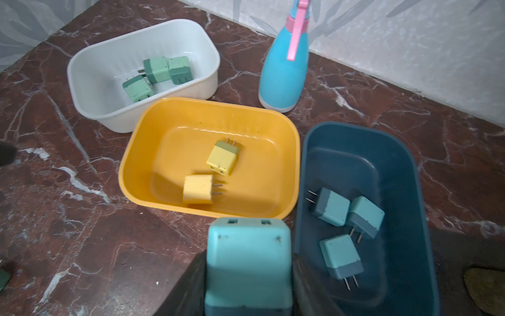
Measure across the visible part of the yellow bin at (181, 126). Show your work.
Physical size ~ 24.5 cm
Opposite edges: (127, 147), (299, 171)
Size in the image = sqrt((299 - 127)**2 + (171 - 147)**2) = 174 px
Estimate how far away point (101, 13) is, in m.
0.456
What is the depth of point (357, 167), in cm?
31.9
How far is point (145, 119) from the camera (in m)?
0.272
